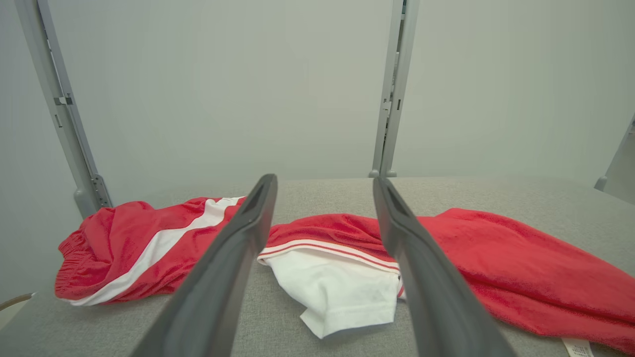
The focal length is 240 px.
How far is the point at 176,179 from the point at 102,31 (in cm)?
47.9

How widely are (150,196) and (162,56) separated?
46.7cm

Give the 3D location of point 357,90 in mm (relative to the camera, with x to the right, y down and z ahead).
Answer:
(135, -264, 792)

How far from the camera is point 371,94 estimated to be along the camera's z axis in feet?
2.632

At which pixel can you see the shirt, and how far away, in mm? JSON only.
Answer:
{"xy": [521, 267], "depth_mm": 262}

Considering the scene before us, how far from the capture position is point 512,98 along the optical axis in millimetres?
831

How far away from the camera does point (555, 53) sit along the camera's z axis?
0.774 m

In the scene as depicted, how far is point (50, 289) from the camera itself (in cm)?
26.4

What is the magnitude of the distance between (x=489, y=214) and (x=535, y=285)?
11.9 centimetres

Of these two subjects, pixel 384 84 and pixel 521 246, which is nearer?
pixel 521 246

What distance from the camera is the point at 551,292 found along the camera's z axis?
0.240 m

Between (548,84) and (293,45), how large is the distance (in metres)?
0.893

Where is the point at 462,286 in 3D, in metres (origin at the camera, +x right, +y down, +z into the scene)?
(0.037, 0.030, 0.061)

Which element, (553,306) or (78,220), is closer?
(553,306)

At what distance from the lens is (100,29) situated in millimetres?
646

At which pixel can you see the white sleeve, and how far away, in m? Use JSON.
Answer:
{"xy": [337, 290], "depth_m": 0.231}

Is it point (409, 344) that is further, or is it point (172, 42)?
point (172, 42)

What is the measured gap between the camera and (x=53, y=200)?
606mm

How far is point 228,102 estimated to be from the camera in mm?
767
